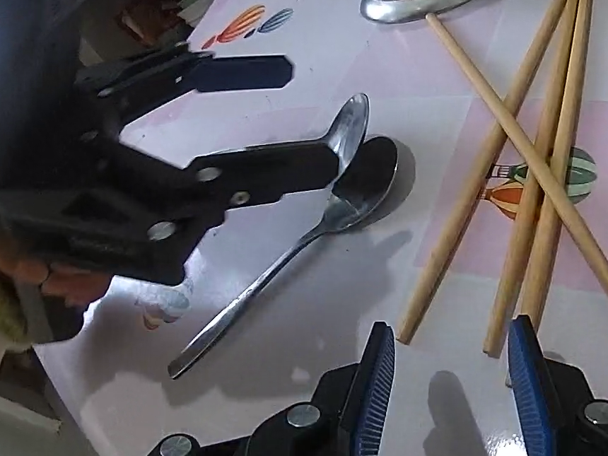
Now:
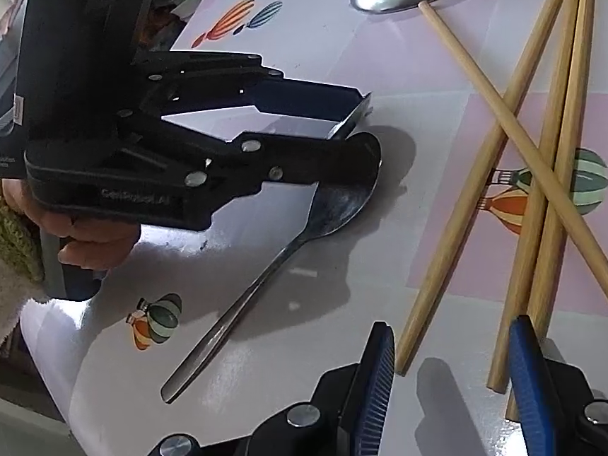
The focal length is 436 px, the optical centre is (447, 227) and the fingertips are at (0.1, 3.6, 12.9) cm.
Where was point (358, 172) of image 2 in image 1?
[374, 173]
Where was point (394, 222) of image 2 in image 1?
[401, 213]
